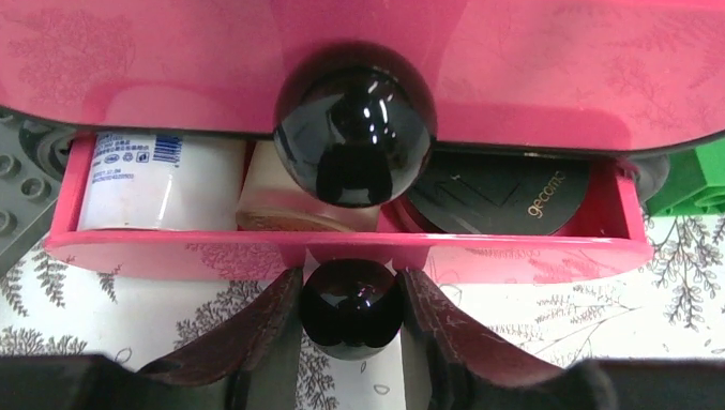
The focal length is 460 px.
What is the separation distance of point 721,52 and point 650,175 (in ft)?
0.19

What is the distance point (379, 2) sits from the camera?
3.45 inches

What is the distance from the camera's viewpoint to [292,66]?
0.10m

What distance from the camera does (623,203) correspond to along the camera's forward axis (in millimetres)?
137

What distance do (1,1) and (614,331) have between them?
0.657ft

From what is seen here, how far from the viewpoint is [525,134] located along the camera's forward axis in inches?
4.68

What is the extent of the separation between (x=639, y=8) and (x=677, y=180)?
4.36 inches

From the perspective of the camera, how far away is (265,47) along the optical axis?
97 millimetres

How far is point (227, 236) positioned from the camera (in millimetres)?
130

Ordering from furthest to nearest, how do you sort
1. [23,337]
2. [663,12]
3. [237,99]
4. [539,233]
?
1. [23,337]
2. [539,233]
3. [237,99]
4. [663,12]

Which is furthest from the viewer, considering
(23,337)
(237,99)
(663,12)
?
(23,337)

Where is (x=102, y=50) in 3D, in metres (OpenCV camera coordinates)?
(-0.055, -0.033, 0.098)

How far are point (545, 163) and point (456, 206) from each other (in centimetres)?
3.4

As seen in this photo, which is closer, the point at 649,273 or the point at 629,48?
the point at 629,48

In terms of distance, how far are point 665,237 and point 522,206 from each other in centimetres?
8.5

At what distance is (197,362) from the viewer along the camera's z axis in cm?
7.2

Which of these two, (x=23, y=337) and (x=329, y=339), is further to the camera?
(x=23, y=337)

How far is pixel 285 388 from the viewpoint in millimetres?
96

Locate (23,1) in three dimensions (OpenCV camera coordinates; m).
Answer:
(-0.064, -0.038, 0.088)

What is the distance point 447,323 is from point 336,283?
41mm

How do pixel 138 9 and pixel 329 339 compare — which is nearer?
pixel 138 9

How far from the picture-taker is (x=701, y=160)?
162mm

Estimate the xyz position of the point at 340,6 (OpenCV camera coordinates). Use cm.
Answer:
(-0.4, -3.7, 8.9)
